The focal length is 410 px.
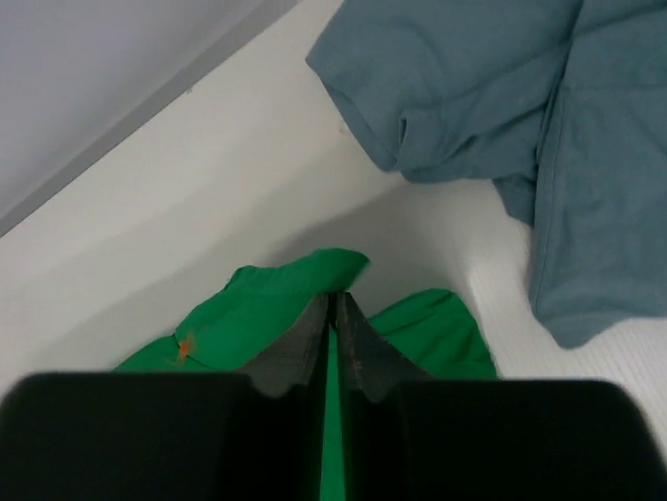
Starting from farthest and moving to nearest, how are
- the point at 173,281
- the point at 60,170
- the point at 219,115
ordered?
the point at 60,170, the point at 173,281, the point at 219,115

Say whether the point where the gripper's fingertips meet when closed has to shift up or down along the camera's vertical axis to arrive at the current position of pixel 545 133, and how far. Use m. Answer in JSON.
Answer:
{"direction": "up", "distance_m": 0.100}

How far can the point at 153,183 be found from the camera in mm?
455

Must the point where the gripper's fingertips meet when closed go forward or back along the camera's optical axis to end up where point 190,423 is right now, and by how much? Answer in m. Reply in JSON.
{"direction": "back", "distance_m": 0.117}

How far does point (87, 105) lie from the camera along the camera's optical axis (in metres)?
0.426

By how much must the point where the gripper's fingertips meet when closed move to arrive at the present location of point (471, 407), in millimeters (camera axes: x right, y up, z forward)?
(12, 5, -117)

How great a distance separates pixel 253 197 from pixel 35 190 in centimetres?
35.8

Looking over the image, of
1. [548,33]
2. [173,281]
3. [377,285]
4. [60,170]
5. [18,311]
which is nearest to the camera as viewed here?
[548,33]

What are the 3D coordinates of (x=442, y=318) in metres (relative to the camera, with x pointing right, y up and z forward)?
(0.086, -0.050, 0.326)

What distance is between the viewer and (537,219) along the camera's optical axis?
29.0cm

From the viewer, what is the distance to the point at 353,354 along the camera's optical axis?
0.296ft

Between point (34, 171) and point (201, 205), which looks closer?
point (201, 205)

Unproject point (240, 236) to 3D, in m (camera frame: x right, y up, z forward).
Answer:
(-0.097, 0.020, 0.416)

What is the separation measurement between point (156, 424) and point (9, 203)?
67.9 centimetres

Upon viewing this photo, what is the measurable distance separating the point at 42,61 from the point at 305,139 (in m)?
0.236

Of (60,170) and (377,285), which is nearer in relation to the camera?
(377,285)

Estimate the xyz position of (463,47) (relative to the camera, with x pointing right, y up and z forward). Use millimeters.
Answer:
(89, 145, 280)

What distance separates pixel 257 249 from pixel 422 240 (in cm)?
16.5

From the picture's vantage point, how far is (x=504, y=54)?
271 mm

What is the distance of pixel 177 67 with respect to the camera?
0.425 m

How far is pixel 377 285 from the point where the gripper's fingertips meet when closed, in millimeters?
220

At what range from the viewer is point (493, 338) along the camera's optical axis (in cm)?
33.1

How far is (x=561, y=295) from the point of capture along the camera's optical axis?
0.283m

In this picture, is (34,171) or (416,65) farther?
(34,171)

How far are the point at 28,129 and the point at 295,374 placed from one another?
494 mm

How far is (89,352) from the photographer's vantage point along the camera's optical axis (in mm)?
531

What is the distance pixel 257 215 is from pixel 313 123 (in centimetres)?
10.4
